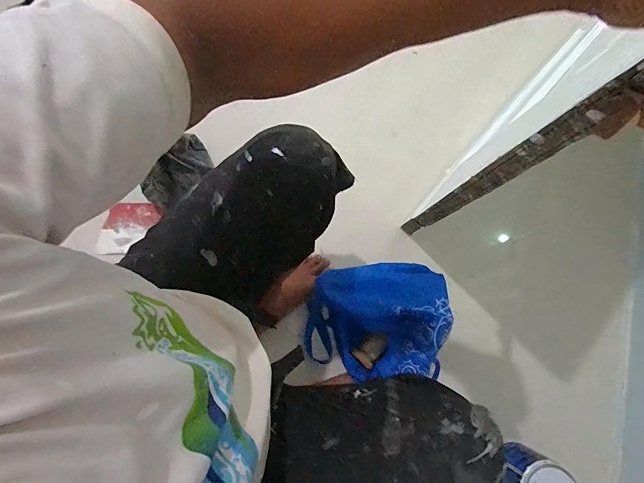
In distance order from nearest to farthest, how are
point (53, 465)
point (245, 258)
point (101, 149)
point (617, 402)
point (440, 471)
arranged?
point (53, 465)
point (101, 149)
point (440, 471)
point (245, 258)
point (617, 402)

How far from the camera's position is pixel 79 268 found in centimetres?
21.6

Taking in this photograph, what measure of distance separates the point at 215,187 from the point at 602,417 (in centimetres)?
99.6

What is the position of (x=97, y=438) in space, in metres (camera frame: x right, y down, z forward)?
(-0.117, 0.103, 0.188)

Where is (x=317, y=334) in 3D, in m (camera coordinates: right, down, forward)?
(-0.011, 0.215, 0.828)

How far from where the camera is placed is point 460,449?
0.364 metres

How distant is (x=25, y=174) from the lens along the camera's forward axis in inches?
6.67

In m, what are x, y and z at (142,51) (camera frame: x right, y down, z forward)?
(-0.101, -0.107, 0.206)

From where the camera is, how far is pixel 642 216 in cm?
85.4

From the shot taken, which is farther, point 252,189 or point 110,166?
point 252,189

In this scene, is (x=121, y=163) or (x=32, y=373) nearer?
(x=32, y=373)

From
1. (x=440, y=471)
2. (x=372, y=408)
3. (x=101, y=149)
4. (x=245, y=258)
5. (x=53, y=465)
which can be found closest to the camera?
(x=53, y=465)

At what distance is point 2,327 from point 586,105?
466 millimetres

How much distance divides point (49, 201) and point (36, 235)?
0.020m

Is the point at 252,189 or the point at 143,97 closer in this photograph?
the point at 143,97

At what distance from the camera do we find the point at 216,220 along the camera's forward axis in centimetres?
45.6

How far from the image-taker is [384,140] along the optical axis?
0.987 metres

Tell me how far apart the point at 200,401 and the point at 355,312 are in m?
0.549

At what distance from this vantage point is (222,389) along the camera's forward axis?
1.018 feet

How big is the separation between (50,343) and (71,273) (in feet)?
0.138

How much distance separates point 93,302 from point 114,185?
72mm

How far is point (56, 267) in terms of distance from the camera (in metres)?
0.196

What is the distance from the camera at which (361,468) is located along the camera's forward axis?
1.256ft
